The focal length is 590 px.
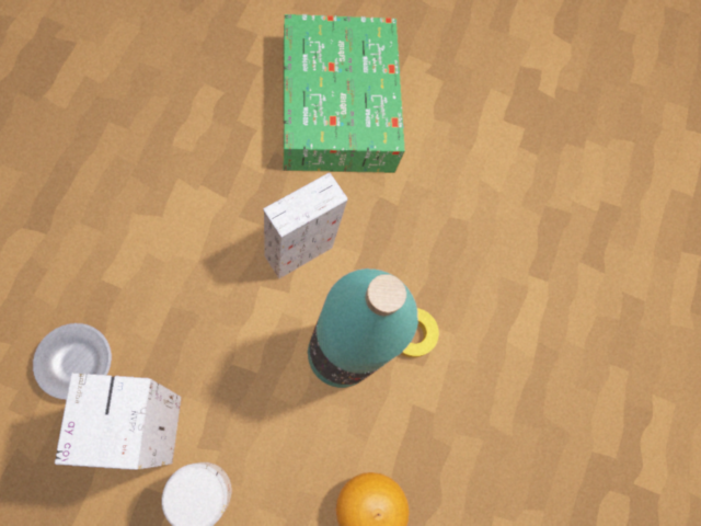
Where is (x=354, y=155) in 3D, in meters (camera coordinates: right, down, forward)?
(0.005, -0.145, 0.791)

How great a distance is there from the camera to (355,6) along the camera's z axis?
36.58 inches

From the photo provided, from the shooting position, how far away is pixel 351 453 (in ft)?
2.382

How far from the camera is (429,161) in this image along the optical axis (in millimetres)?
863

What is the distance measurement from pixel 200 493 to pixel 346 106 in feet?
1.681

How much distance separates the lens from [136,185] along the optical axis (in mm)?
793

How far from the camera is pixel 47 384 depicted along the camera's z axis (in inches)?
26.92

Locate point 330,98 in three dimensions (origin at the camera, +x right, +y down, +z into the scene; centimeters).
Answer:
(-2.8, -22.3, 79.7)

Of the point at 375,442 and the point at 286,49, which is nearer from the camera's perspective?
the point at 375,442

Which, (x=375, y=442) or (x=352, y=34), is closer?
(x=375, y=442)

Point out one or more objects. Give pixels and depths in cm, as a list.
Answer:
- bottle (362, 327): 49.9 cm
- bowl (70, 357): 71.0 cm
- box (117, 423): 51.5 cm

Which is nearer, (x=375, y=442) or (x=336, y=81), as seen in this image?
(x=375, y=442)

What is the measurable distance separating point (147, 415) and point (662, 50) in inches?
37.33

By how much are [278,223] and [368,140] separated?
22.2 centimetres

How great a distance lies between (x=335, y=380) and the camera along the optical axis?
0.690 m

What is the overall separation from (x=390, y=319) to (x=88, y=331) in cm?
42.0

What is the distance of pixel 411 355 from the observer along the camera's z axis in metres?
0.757

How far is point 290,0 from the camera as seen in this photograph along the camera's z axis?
3.009 feet
